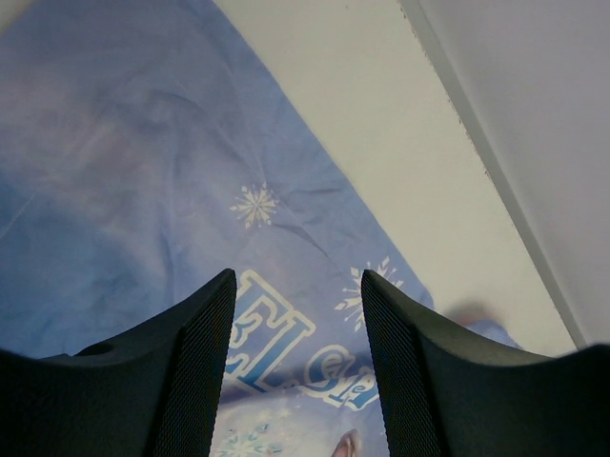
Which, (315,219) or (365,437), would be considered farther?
(365,437)

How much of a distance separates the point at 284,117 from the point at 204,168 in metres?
0.06

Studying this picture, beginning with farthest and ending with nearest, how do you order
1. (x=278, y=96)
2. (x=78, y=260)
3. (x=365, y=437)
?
(x=365, y=437) → (x=278, y=96) → (x=78, y=260)

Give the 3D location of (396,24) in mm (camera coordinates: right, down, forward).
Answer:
(66, -151, 271)

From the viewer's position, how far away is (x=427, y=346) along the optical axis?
0.247 feet

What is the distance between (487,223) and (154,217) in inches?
13.48

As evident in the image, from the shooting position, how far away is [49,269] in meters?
0.21

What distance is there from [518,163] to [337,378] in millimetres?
270

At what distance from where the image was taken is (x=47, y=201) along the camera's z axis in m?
0.20

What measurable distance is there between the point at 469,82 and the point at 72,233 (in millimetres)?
311

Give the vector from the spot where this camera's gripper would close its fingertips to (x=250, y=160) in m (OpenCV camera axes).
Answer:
(-0.033, -0.064, 0.097)

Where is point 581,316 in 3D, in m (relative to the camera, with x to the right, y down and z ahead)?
(0.438, 0.137, 0.587)

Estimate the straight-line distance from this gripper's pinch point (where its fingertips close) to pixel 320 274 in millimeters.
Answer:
160

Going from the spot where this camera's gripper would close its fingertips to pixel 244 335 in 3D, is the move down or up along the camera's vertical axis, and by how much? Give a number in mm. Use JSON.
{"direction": "down", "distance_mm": 63}

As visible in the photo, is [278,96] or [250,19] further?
[278,96]

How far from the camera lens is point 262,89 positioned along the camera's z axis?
236 millimetres

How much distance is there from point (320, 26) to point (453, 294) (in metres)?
0.31

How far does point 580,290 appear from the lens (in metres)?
0.51

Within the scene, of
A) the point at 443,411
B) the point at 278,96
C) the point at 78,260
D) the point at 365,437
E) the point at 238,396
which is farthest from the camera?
the point at 365,437

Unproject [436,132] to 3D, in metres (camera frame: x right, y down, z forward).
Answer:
(0.113, -0.085, 0.325)

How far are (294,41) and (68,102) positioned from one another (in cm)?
13.6

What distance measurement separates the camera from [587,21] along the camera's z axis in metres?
0.21

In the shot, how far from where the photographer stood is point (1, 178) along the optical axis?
0.19 m

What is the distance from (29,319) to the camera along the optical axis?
21.2 cm

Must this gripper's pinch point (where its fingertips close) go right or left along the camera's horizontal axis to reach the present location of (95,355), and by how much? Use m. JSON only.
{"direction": "left", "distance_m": 0.034}

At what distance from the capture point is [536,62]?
0.25m

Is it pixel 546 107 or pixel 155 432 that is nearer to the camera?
pixel 155 432
